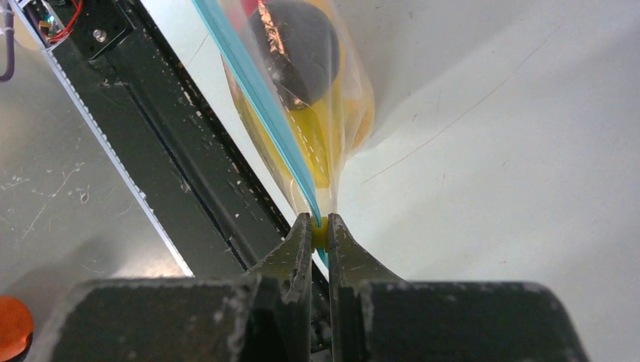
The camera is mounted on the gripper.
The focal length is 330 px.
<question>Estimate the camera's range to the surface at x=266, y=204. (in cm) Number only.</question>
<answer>38.0</answer>
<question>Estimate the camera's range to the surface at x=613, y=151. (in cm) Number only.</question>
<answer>32.4</answer>
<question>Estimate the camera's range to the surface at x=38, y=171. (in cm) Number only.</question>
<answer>41.3</answer>
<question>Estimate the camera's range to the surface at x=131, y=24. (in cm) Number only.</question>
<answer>38.9</answer>
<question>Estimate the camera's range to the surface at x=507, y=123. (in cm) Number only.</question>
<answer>33.7</answer>
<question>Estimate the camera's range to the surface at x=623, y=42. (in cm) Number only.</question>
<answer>31.9</answer>
